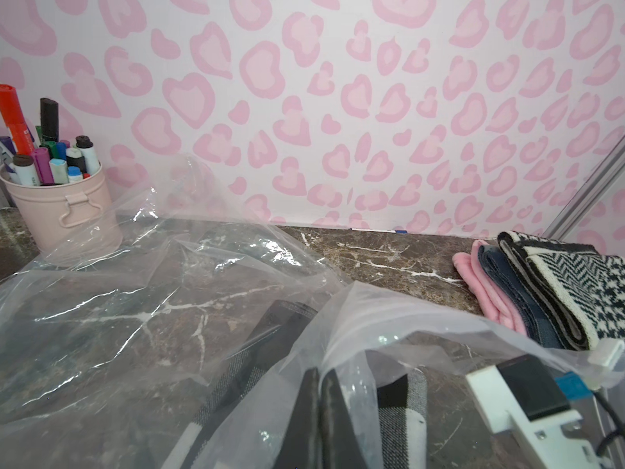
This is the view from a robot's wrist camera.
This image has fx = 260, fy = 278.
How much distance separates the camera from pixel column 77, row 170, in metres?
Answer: The depth is 0.311 metres.
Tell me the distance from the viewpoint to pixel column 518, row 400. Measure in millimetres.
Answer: 145 millimetres or so.
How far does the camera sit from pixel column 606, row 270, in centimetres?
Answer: It's about 41.5 centimetres away.
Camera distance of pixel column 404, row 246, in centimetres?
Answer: Roughly 54.5 centimetres.
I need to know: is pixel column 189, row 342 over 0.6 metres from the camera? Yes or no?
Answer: no
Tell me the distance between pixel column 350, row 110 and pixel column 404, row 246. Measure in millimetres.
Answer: Just about 276 millimetres.
